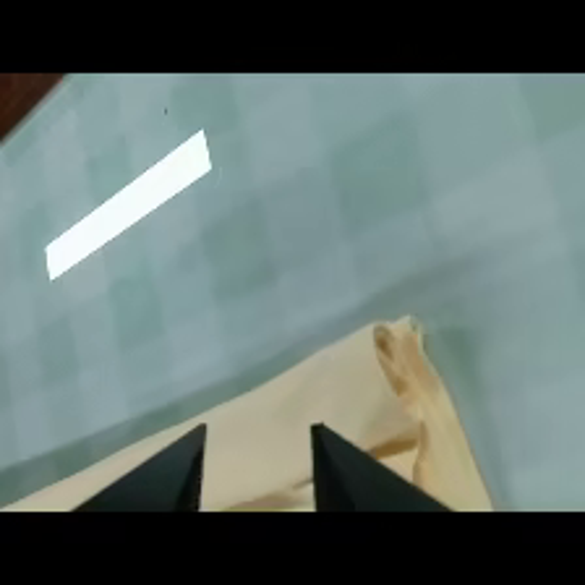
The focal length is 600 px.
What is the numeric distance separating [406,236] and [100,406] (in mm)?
203

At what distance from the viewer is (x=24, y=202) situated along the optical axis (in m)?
0.399

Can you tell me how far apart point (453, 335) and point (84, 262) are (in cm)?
22.3

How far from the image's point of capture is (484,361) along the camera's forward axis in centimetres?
21.7

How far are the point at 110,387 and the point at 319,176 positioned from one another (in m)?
0.171

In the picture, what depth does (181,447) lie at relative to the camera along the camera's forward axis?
0.563ft

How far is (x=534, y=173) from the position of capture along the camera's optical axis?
0.204 metres

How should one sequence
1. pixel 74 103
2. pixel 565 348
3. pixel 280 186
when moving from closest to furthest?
pixel 565 348 < pixel 280 186 < pixel 74 103

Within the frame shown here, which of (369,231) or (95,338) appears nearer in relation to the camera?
(369,231)

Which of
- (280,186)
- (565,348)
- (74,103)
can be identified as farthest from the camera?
(74,103)

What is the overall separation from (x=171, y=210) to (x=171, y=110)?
0.174ft

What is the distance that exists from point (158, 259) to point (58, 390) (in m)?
0.116

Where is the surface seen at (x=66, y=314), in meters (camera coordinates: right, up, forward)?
(-0.114, 0.006, 0.366)

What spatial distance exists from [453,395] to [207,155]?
0.167 meters

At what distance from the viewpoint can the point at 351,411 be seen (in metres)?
0.241

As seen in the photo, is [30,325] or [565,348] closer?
[565,348]

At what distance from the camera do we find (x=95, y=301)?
0.349 metres

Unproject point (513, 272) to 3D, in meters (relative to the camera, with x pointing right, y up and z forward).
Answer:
(0.091, 0.018, 0.210)

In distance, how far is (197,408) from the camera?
301 millimetres

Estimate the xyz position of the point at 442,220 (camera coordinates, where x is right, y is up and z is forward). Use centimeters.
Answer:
(7.0, 3.9, 22.3)

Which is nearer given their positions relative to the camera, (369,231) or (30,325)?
(369,231)

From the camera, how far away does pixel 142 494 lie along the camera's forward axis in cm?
13.8

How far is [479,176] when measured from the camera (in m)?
0.215
